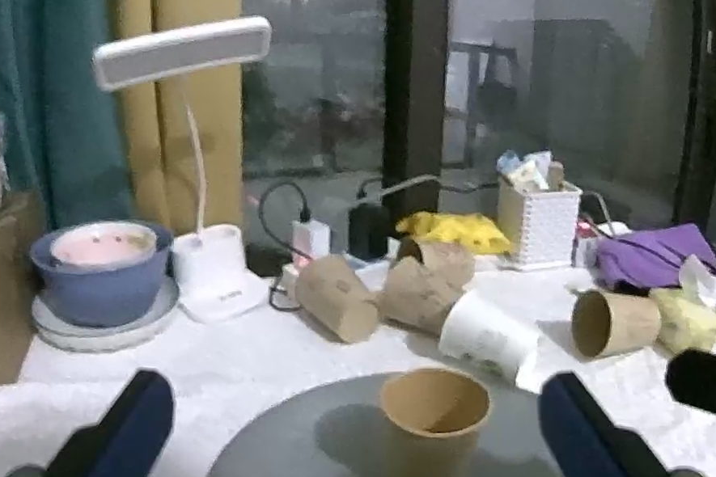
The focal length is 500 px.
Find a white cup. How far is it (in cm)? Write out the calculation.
Location: (478, 333)
Endpoints: (474, 363), (506, 313)
Apparent size = sqrt((506 - 474)^2 + (363 - 313)^2) = 59 px
Real size: about 5.5 cm
Distance = focal length * real size / apparent size = 500 * 5.5 / 59 = 46.6 cm
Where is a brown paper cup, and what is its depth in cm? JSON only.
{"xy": [438, 409], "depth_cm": 33.0}
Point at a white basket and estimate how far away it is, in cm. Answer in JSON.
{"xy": [537, 223], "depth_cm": 65.8}
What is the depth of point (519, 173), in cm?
66.3
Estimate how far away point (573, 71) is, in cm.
86.6
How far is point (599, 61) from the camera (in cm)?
88.7
